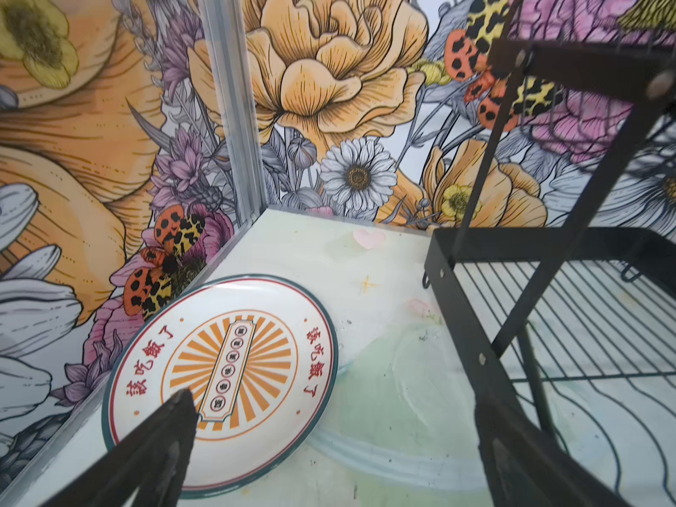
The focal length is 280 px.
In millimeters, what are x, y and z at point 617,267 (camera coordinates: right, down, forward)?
(384, 18, 394)

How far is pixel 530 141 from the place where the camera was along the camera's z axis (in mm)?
375

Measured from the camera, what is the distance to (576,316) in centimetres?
33.3

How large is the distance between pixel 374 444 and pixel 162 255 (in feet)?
1.047

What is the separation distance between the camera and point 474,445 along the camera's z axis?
9.36 inches

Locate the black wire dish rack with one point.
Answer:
[599, 316]

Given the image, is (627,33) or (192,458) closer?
(192,458)

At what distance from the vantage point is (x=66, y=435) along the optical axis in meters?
0.273

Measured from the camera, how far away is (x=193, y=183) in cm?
39.4

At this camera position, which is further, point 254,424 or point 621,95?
point 254,424

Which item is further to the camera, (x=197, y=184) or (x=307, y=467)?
(x=197, y=184)

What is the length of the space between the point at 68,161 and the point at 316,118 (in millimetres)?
302

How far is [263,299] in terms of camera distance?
1.091ft

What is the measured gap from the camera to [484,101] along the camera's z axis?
36.3 cm

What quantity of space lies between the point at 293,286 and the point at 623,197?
45.1 cm

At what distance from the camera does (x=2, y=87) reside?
0.644ft

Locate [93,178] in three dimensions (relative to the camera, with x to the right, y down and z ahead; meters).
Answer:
(-0.232, -0.067, 0.266)

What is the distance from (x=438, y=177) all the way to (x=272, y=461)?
39.3cm
